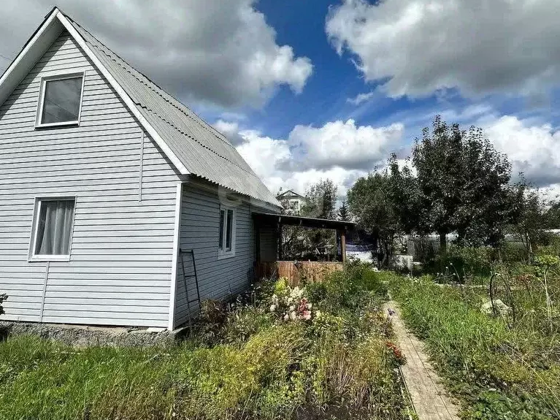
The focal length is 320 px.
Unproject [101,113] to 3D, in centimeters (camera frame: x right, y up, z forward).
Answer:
(-423, 229, 749)

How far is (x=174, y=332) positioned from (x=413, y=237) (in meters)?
17.7

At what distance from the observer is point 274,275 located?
12.7 metres

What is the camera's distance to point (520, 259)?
52.6 ft

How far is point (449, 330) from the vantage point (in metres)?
5.85

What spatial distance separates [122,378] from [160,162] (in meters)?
4.23

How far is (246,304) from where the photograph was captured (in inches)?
343

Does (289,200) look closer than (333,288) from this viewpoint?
No

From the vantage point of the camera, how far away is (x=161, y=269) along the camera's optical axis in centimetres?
679

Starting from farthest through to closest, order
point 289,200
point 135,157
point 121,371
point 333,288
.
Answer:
point 289,200
point 333,288
point 135,157
point 121,371

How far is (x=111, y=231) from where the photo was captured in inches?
280

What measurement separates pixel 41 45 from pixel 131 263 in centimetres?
595

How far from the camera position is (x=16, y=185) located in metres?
7.78

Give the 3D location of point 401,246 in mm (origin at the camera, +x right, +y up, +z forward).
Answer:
(7794, -2293, 20743)

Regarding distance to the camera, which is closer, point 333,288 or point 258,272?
point 333,288

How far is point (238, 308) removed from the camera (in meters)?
7.79

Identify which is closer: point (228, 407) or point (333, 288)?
point (228, 407)

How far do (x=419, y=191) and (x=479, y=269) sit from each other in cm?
487

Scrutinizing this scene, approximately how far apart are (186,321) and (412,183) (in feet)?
36.0

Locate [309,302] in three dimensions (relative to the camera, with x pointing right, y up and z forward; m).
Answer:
(0.67, -2.12, 7.54)

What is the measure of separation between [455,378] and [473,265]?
1259 centimetres

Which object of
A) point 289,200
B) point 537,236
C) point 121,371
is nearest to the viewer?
point 121,371

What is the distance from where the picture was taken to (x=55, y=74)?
788cm
